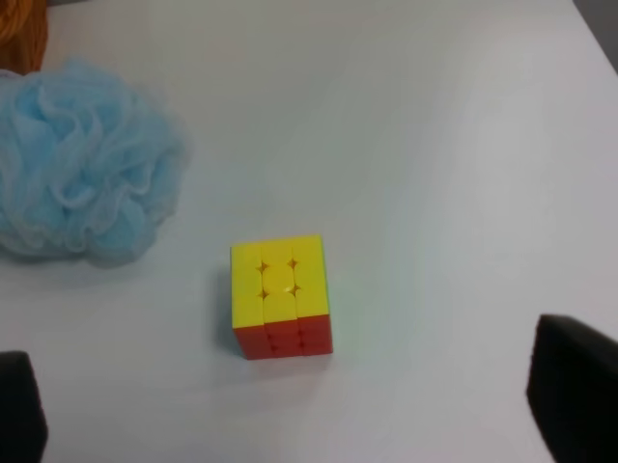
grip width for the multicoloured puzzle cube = 4 cm
